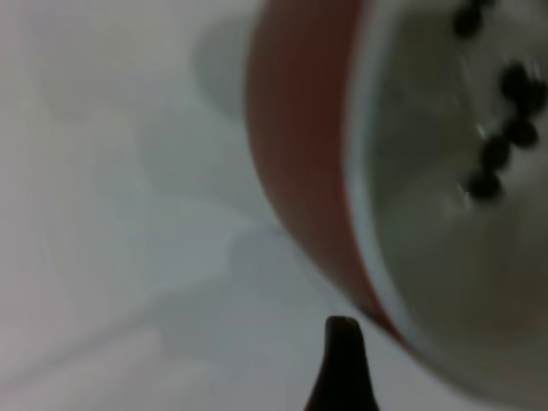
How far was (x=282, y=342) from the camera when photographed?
171mm

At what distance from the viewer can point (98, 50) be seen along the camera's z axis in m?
0.140

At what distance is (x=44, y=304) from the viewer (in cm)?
15.8

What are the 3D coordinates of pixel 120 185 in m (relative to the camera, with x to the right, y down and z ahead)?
(-0.043, -0.007, 0.151)

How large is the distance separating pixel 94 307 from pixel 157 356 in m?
0.026

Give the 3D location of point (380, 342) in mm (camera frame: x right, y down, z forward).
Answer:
(37, 45, 176)

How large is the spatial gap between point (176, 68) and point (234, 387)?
0.103 m

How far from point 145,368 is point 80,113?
0.269 feet

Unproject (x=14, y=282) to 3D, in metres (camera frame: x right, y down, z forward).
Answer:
(-0.075, 0.021, 0.155)

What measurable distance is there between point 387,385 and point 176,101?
0.118 metres

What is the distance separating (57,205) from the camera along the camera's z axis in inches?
5.92

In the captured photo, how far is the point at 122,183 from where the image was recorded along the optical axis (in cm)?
15.1

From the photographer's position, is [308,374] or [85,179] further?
[308,374]

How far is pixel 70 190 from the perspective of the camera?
15.0 centimetres

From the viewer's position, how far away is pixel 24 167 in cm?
14.7

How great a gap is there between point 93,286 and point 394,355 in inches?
3.98

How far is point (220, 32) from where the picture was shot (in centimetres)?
14.2

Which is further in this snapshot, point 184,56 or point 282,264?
point 282,264

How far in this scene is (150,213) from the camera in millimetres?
154

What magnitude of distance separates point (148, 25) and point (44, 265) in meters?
0.075
